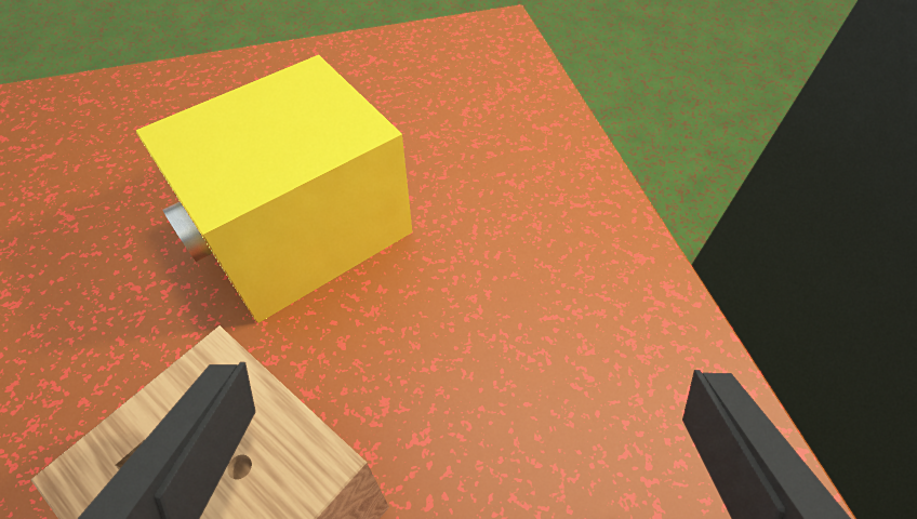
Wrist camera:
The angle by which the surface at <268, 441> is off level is 0°.
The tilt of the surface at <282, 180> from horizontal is 0°.
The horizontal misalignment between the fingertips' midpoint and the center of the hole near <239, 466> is 59 mm.
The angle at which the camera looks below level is 55°.
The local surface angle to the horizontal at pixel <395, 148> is 90°.
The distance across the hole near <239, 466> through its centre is 6 mm.
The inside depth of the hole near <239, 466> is 4 mm.
